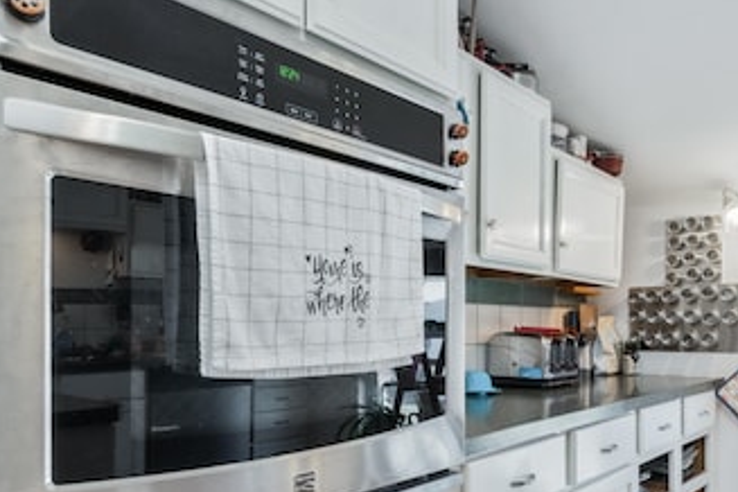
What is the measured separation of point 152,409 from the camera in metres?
0.82

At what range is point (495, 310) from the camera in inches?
98.9

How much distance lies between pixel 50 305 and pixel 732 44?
6.20 ft

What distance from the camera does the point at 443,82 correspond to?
4.15 ft

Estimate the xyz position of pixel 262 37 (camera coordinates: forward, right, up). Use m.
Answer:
(0.99, -0.13, 0.29)

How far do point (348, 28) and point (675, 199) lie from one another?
2232 millimetres

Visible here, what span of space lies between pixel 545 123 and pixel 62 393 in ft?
5.73

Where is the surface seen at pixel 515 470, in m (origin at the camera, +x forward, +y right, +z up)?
(1.40, 0.35, -0.53)

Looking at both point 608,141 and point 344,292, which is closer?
point 344,292

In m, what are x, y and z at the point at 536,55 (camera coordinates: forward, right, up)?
(2.08, 0.56, 0.62)

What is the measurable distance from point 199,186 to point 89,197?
117 mm

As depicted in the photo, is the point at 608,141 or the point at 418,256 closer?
the point at 418,256

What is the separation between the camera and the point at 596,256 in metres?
2.41

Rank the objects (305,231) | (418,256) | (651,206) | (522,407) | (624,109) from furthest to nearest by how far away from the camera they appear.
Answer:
(651,206)
(624,109)
(522,407)
(418,256)
(305,231)

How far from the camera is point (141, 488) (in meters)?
0.79

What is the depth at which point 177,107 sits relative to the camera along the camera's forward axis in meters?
0.89

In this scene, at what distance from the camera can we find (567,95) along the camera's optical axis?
2259 millimetres

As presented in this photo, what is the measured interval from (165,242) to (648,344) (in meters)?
2.53

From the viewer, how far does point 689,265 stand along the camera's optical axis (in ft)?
8.84

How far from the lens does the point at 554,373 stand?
2.29m

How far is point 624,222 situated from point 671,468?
1.18m

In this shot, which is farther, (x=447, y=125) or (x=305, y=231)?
(x=447, y=125)

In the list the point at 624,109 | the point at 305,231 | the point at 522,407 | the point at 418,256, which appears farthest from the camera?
the point at 624,109
